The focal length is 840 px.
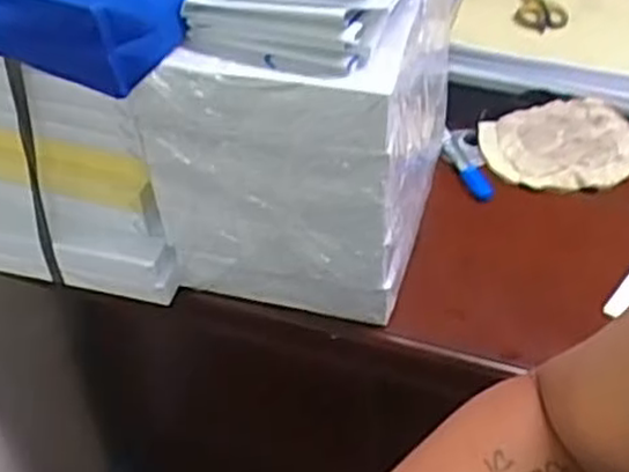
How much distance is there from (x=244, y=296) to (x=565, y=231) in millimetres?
337

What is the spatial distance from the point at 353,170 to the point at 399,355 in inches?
8.58

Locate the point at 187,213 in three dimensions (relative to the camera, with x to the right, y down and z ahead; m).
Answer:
(-0.112, -0.020, 0.748)

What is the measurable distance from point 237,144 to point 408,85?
14.7 cm

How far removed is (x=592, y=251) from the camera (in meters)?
0.834

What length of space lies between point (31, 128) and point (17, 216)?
0.093 metres

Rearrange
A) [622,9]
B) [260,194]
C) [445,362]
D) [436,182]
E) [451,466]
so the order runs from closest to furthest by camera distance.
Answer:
[451,466]
[260,194]
[445,362]
[436,182]
[622,9]

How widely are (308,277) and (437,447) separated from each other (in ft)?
1.263

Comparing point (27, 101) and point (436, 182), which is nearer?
point (27, 101)

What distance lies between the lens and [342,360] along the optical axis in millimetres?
826

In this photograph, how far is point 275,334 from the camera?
0.855 meters

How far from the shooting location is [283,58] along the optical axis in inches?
24.73

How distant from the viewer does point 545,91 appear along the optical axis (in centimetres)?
100.5

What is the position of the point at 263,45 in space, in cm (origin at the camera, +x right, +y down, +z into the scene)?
(-3.8, -14.2, 62.9)

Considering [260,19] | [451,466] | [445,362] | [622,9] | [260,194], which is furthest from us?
[622,9]

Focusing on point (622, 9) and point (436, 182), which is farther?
point (622, 9)

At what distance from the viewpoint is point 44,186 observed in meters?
0.806

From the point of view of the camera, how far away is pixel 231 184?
0.714 meters

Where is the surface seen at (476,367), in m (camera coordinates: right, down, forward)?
(0.153, 0.124, 0.788)

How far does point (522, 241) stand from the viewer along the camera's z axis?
85.9 cm

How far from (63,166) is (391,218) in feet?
1.031

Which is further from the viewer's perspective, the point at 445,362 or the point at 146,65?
the point at 445,362

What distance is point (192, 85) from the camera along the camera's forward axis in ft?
2.122
